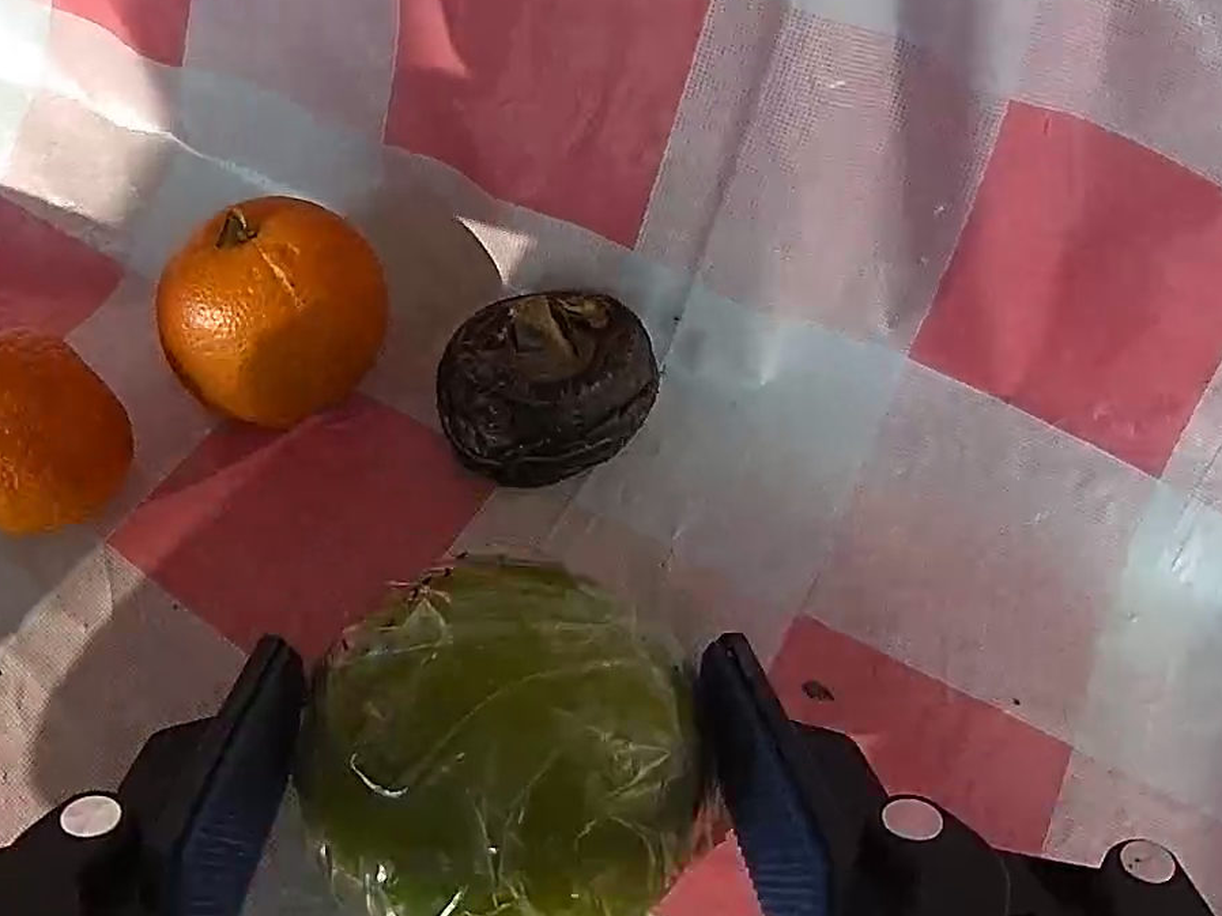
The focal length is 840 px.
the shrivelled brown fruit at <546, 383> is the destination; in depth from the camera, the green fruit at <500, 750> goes farther
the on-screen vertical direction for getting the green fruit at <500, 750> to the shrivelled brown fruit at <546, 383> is up
